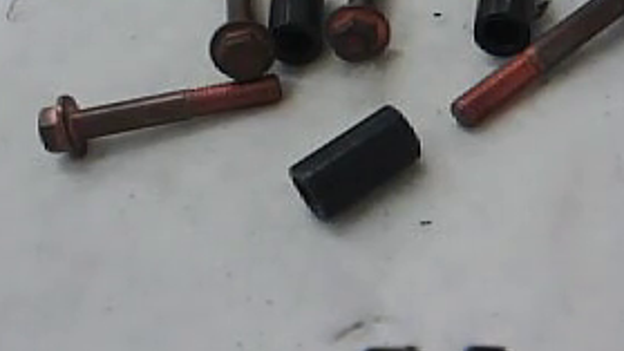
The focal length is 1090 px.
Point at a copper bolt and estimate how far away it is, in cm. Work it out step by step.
Location: (65, 124)
Opposite edges: (38, 129), (248, 108)
Span in the image = sqrt((248 - 38)^2 + (129 - 108)^2) = 211 px
Actual span ≈ 6.4 cm
Distance = focal length * actual span / span in the image = 1090 * 6.4 / 211 = 33.1 cm
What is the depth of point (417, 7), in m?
0.368
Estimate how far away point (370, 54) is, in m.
0.349
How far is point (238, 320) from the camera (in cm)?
28.9
